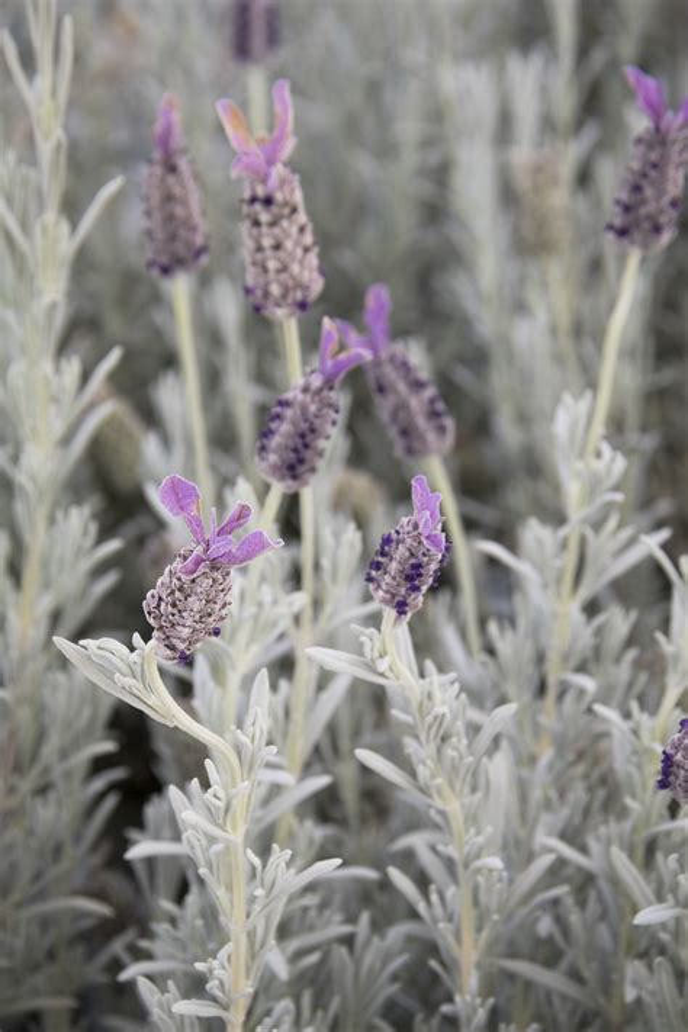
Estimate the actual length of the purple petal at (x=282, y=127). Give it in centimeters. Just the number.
1.8
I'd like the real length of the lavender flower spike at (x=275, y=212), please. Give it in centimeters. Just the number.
5.0
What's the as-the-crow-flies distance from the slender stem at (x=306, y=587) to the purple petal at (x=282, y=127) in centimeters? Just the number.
10.5
